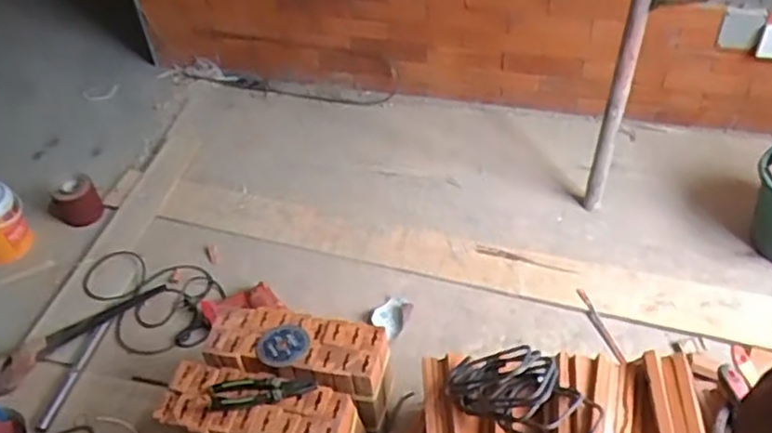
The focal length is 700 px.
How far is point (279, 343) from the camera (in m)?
1.331
